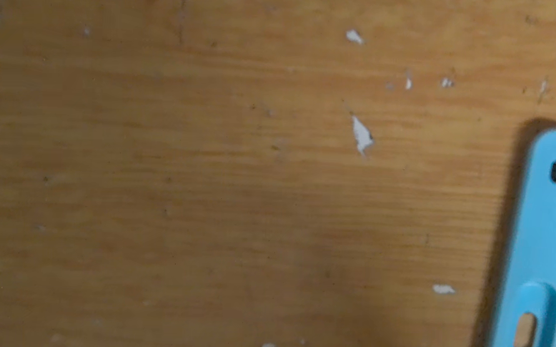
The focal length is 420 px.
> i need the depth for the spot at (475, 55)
The camera is 9.1cm from the spot at (475, 55).
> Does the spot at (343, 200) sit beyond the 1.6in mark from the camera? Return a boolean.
True
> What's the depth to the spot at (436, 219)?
That's 8.9cm.
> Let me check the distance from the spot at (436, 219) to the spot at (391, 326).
That's roughly 2.5cm.
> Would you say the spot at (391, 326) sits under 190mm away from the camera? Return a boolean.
True
